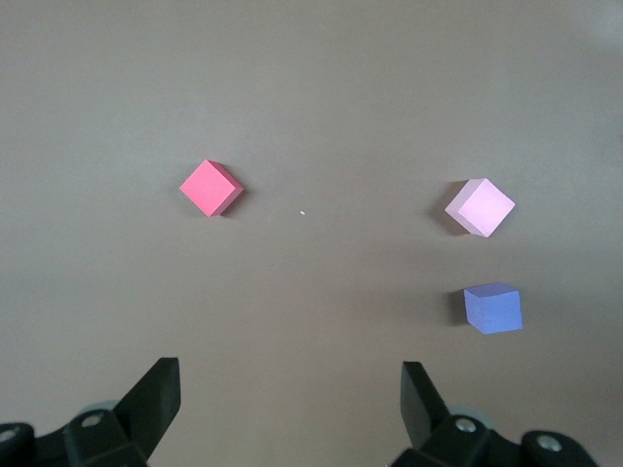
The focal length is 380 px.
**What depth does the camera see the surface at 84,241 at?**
It's 60.9 cm away.

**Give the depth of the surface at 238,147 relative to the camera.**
The depth is 59.2 cm.

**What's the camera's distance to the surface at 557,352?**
Its depth is about 62.6 cm.

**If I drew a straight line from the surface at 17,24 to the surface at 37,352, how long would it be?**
Somewhere around 52.2 cm.

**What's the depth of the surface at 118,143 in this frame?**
The surface at 118,143 sits about 59.2 cm away.

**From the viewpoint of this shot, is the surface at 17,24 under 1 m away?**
Yes

